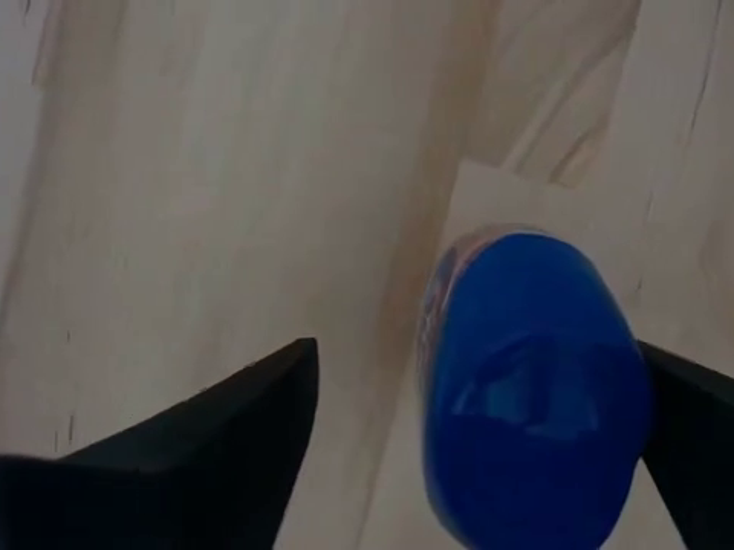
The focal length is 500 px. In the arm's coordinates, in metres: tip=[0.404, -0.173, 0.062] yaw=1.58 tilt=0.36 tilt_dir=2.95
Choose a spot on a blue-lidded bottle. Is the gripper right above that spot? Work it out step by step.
Blue-lidded bottle: at (534, 373)
Where the gripper would land: (475, 365)
Error right in the image ≈ 0.006 m
Error up in the image ≈ 0.003 m
Image right, in the arm's axes = (cos(yaw), sin(yaw)) = (cos(1.58), sin(1.58)) = (-0.009, 1.000)
Image up, in the arm's axes = (-sin(yaw), cos(yaw)) = (-1.000, -0.009)
Move = error right × image right + error up × image up = 0.006 × (-0.009, 1.000) + 0.003 × (-1.000, -0.009) = (-0.003, 0.006) m
Target = tip + move = (0.404, -0.173) + (-0.003, 0.006) = (0.401, -0.167) m
Distance to move = √((-0.003)² + 0.006²) = 0.007 m
Lined up (within 0.02 m)? 0.007 < 0.02, so yes
